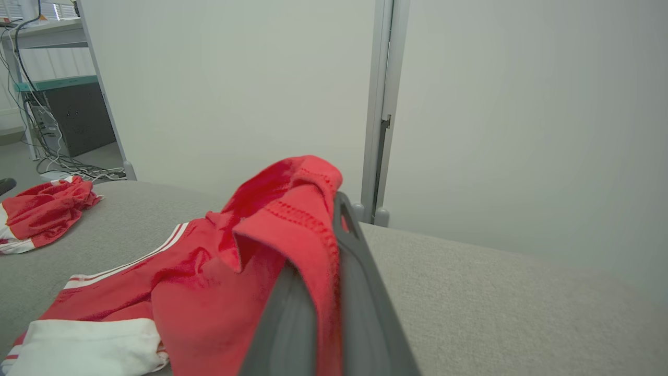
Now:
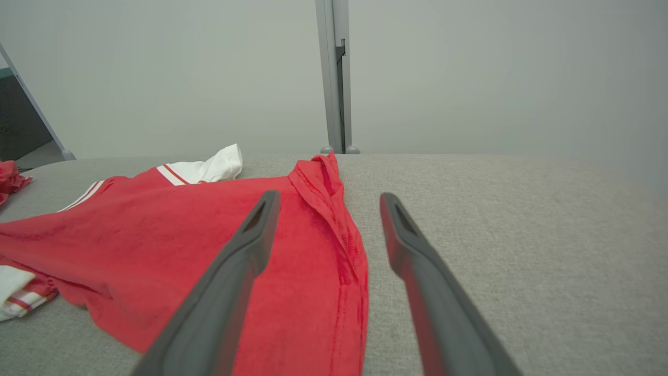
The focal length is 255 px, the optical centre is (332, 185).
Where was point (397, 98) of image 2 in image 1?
[433, 172]
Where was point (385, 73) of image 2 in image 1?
[425, 148]
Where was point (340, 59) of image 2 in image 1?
[384, 130]
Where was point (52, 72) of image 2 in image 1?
[134, 96]
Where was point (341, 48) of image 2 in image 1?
[386, 121]
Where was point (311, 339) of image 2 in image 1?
out of view
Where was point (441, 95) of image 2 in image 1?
[477, 176]
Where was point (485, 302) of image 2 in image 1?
out of view
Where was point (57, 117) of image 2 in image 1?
[127, 132]
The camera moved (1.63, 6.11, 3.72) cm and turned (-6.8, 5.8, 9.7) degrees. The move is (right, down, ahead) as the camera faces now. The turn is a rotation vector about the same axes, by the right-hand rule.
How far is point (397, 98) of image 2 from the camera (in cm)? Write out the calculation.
In image 1: (433, 172)
Lens distortion: small
Corrected for the turn = (433, 172) rotated by (6.8, -5.8, -9.7) degrees = (400, 128)
Disparity in y = 128 − 98 = 30 px
Pixels from centre = 128 − 185 = -57 px
Depth = (focal length × move down − pixels from centre × move ahead) ÷ disparity = (255 × 6.11 − (-57) × 3.72) ÷ 30 = (1558.05 − (-212.04)) ÷ 30 = 1770.09 ÷ 30 = 59.0 cm
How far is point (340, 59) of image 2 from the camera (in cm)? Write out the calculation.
In image 1: (384, 130)
Lens distortion: small
Corrected for the turn = (384, 130) rotated by (6.8, -5.8, -9.7) degrees = (346, 92)
Disparity in y = 92 − 59 = 33 px
Pixels from centre = 92 − 185 = -93 px
Depth = (focal length × move down − pixels from centre × move ahead) ÷ disparity = (255 × 6.11 − (-93) × 3.72) ÷ 33 = (1558.05 − (-345.96)) ÷ 33 = 1904.01 ÷ 33 = 57.7 cm
